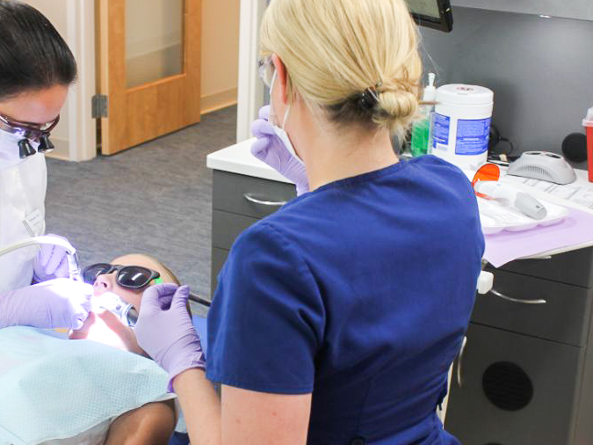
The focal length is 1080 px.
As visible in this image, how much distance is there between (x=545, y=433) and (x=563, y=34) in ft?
2.92

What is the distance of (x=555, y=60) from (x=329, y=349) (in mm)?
1574

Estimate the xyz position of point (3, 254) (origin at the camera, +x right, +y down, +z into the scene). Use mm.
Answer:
(-484, 53, 1763)

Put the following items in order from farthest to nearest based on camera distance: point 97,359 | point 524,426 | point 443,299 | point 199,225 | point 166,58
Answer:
point 166,58 → point 199,225 → point 524,426 → point 97,359 → point 443,299

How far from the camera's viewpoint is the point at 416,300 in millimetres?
1161

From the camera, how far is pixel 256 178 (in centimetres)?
238

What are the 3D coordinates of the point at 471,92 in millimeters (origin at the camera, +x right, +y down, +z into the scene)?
(376, -278, 2365)

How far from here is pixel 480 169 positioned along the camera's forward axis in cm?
222

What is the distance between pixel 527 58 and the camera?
2524 millimetres

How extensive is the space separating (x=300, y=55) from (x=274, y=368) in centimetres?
33

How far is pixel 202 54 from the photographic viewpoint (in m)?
5.79

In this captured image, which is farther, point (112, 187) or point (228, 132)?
point (228, 132)

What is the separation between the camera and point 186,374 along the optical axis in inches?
49.3

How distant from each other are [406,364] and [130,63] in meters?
4.19

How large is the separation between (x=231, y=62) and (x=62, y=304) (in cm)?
456

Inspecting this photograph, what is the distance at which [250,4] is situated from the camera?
10.1ft

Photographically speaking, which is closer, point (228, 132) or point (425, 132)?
point (425, 132)

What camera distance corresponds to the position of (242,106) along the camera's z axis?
322 centimetres

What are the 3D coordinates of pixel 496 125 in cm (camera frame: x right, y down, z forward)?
(47, -23, 259)

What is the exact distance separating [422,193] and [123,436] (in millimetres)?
637

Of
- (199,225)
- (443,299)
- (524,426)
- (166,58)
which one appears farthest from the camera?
(166,58)

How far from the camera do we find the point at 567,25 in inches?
96.8
